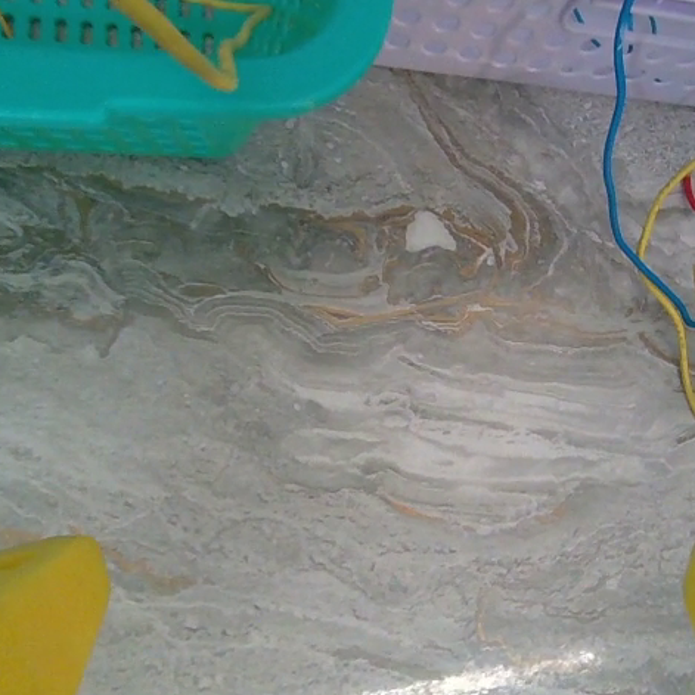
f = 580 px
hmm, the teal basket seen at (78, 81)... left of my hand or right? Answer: Left
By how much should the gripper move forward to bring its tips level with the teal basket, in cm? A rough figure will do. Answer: 6 centimeters
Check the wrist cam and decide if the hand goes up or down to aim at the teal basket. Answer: Up
